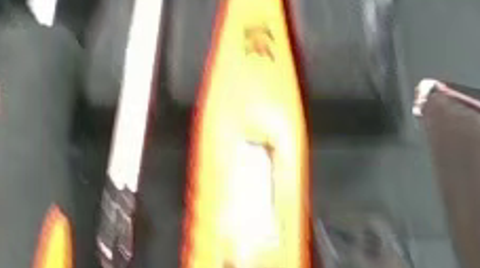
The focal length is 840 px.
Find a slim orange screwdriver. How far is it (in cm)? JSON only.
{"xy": [242, 237], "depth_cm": 11.8}
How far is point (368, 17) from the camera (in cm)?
15.0
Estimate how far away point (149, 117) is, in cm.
15.1
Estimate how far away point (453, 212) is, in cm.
13.2
